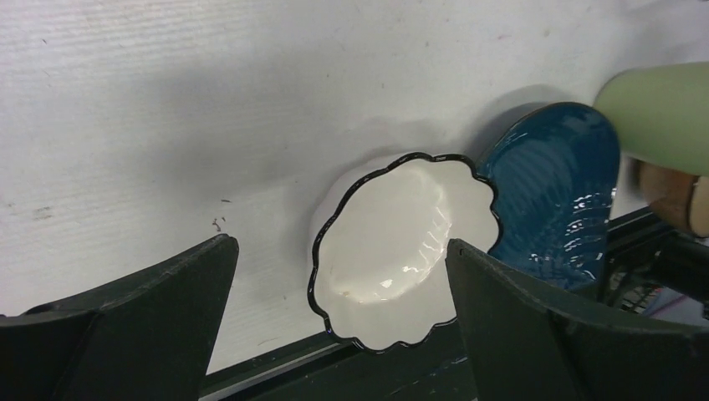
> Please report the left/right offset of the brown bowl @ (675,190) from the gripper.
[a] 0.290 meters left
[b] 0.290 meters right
b
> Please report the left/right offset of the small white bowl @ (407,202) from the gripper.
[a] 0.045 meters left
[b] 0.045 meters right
b
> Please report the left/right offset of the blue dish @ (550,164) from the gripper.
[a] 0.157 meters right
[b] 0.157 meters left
a
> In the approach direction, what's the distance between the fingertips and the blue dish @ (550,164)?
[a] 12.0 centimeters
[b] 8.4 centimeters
a
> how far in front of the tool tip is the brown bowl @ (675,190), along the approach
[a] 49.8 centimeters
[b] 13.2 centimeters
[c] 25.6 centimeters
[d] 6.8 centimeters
b
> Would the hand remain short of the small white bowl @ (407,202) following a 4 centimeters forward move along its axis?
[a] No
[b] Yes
b
